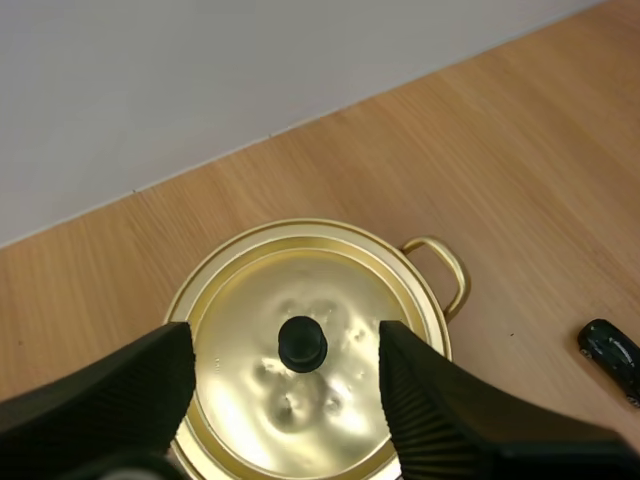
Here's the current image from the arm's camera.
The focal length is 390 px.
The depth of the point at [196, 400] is 21.4 centimetres.
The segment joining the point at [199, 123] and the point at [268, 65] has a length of 7.6 centimetres.
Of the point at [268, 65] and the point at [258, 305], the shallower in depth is the point at [258, 305].
